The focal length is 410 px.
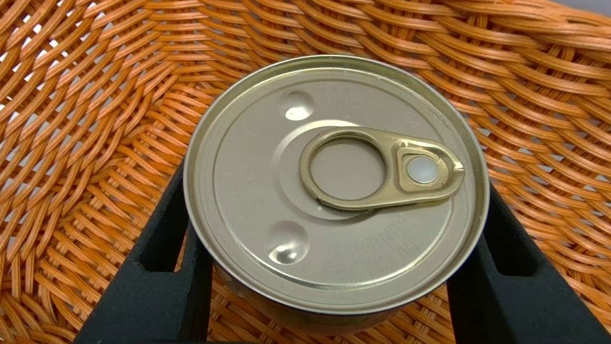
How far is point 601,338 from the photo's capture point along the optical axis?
2.75 inches

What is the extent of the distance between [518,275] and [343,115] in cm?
5.2

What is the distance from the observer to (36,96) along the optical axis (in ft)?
0.488

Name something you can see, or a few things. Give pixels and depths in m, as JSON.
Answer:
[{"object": "gold pull-tab lid", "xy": [336, 181], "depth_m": 0.090}]

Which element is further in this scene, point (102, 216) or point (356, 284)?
point (102, 216)

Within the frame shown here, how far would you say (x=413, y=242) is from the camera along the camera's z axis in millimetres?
84

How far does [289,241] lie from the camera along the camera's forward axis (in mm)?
84

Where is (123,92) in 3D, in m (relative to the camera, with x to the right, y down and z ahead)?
(-0.083, -0.036, 0.179)

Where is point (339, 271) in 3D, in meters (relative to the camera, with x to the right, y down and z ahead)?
(0.007, 0.020, 0.081)

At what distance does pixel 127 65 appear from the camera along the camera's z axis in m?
0.177

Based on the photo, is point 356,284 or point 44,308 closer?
point 356,284

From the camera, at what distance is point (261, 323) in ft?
0.529

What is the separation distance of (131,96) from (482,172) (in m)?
0.158

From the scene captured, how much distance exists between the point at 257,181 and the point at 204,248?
19mm

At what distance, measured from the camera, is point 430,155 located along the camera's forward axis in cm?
9.2

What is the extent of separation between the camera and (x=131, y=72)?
0.181 meters

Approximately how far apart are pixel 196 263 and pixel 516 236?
2.71 inches

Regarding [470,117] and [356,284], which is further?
[470,117]
